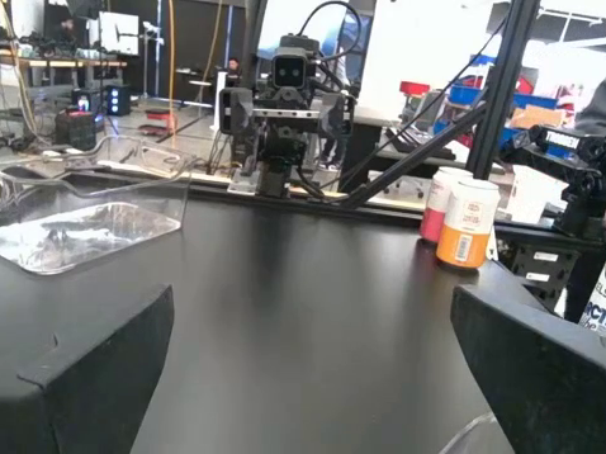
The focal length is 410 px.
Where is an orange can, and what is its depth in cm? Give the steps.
Position in the image: (476, 193)
Edges: (458, 267), (478, 180)
Apparent size = sqrt((478 - 458)^2 + (267 - 180)^2) = 89 px
Real size: about 13.5 cm
Depth = focal length * real size / apparent size = 410 * 13.5 / 89 = 62.2 cm
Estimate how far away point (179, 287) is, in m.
0.47
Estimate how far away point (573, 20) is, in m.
3.70
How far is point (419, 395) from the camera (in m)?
0.35
